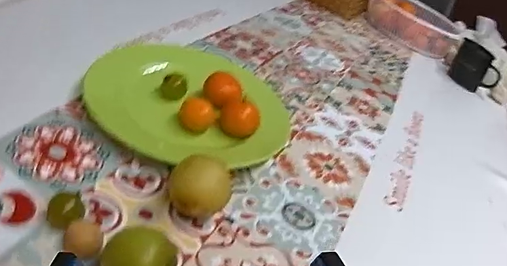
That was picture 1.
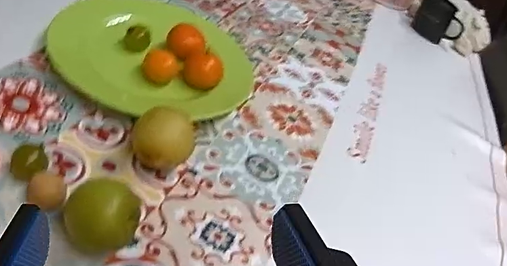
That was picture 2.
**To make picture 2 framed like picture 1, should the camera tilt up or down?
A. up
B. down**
A

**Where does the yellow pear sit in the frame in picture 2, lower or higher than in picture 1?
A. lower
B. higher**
B

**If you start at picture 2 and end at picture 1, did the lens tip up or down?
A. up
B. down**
A

